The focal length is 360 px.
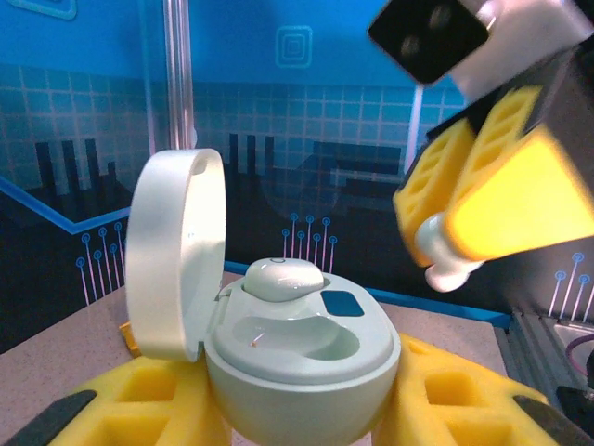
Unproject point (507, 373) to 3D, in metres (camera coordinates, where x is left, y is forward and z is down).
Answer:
(-0.311, 0.529, 0.223)

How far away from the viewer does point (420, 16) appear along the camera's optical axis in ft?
0.493

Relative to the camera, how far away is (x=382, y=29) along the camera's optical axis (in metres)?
0.161

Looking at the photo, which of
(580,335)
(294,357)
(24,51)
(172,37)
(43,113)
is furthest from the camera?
(172,37)

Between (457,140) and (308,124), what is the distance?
2.019 ft

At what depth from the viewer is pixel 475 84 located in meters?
0.158

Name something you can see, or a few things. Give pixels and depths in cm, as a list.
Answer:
- pale green charging case (302, 372): 5.7 cm

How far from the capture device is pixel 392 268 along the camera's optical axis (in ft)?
2.469

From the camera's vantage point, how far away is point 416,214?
4.87 inches

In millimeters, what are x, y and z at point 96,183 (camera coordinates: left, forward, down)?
(361, 645, -70)

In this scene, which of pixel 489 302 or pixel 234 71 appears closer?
pixel 489 302

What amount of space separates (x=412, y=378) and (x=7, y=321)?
656 millimetres

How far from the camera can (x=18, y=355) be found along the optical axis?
0.521 m

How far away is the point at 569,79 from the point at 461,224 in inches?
2.21

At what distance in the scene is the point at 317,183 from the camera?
75.9 centimetres

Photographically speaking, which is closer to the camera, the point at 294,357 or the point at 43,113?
the point at 294,357

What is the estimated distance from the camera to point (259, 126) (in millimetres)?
768

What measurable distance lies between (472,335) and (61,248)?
707 mm
